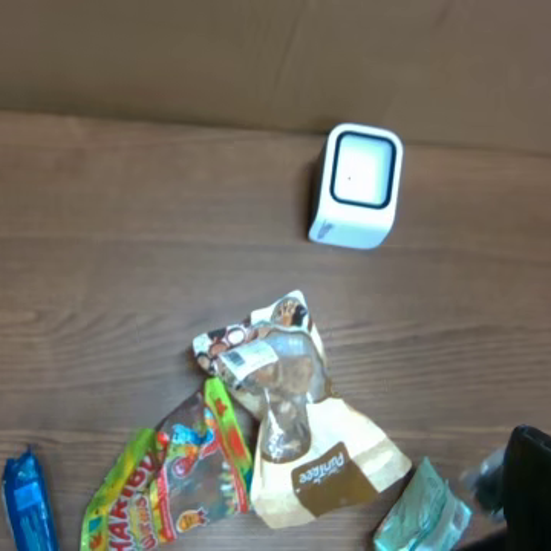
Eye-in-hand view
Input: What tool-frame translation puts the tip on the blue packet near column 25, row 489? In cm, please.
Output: left by 18.7; down by 28.6; forward by 23.7
